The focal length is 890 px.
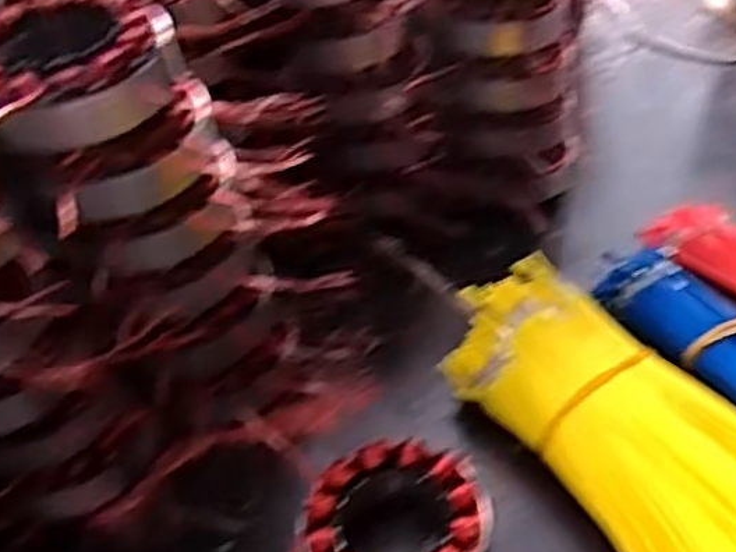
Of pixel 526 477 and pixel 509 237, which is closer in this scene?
pixel 526 477

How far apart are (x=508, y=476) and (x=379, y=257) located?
0.185m

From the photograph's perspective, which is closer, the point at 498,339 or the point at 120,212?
the point at 120,212

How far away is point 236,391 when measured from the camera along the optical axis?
1.619 ft

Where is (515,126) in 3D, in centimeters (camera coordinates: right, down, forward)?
(9.7, -9.8, 57.8)

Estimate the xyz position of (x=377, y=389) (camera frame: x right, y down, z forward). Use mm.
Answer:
(6, 68, 533)

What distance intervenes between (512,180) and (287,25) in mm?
198

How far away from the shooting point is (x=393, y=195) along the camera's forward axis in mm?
602

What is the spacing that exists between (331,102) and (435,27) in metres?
0.092

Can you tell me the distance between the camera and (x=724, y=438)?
41.7 cm

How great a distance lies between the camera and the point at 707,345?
486mm

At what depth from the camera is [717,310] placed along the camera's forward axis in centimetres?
51.0

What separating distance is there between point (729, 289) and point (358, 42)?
0.889 ft

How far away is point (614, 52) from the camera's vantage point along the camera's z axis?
2.668ft

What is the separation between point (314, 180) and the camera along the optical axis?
1.930ft

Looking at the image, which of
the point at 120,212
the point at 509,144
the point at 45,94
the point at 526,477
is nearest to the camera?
the point at 45,94

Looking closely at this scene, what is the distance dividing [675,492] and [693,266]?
0.662 ft

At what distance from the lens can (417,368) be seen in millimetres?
539

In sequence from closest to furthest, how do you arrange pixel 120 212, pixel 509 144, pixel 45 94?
pixel 45 94 → pixel 120 212 → pixel 509 144

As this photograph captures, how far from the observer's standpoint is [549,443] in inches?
17.40

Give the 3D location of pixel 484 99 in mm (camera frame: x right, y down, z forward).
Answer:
(73, -109, 551)

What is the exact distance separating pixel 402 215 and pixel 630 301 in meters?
0.168
